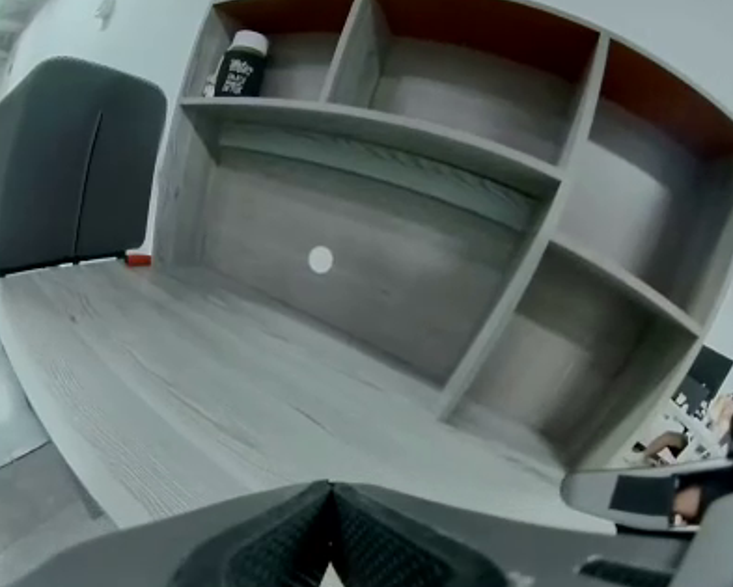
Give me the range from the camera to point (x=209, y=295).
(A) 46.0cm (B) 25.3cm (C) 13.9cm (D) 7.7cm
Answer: A
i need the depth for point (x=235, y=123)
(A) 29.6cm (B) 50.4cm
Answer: B
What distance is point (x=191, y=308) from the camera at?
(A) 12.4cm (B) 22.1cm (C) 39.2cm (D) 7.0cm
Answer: C
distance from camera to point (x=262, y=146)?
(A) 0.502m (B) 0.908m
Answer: A
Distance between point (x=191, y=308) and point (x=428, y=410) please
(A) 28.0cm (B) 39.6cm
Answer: B
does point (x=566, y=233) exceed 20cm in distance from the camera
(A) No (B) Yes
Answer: B
